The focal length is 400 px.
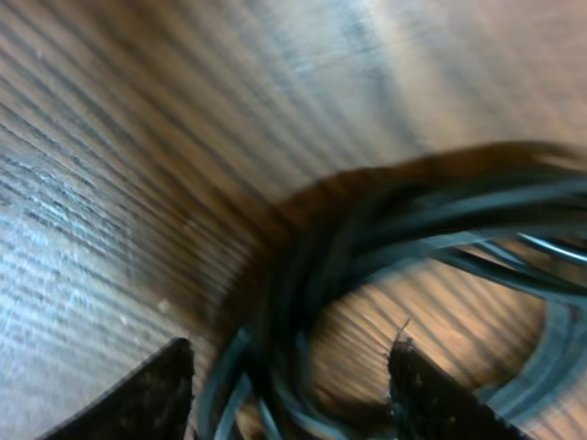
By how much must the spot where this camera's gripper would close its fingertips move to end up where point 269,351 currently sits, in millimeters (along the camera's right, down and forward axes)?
(-6, 1, 12)

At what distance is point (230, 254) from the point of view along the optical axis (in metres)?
0.10

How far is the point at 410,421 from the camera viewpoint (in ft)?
0.26

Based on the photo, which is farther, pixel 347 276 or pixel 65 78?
pixel 347 276

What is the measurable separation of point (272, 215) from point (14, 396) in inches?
3.14

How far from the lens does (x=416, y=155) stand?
98mm

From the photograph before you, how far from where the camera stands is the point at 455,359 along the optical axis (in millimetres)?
136

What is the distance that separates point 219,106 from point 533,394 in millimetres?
155

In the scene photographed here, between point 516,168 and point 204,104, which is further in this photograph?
point 516,168

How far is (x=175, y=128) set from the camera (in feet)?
0.27

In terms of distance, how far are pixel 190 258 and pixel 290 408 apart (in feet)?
0.19

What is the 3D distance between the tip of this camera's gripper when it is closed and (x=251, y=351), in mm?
17

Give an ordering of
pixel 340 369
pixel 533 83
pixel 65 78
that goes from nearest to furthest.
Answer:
pixel 65 78 → pixel 533 83 → pixel 340 369

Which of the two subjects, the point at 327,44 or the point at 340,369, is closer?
the point at 327,44

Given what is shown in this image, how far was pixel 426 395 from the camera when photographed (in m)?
0.07

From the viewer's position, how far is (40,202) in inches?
3.18

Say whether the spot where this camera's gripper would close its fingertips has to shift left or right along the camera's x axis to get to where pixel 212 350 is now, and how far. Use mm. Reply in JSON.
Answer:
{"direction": "left", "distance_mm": 22}

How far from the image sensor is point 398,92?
0.293 feet

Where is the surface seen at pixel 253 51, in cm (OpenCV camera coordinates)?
(-0.8, -3.3, 7.8)

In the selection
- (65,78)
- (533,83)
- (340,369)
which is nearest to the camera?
(65,78)

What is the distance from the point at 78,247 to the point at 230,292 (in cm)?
3.6

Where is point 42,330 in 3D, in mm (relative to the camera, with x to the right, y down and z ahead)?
(-59, 26, 93)

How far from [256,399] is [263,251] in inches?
1.92

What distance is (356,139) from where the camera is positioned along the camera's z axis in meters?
0.09

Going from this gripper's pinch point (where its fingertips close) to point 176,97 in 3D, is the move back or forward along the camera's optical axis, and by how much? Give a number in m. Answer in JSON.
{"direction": "back", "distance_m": 0.017}

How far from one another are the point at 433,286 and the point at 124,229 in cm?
8.7

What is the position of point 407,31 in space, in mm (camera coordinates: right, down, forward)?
(24, -40, 84)
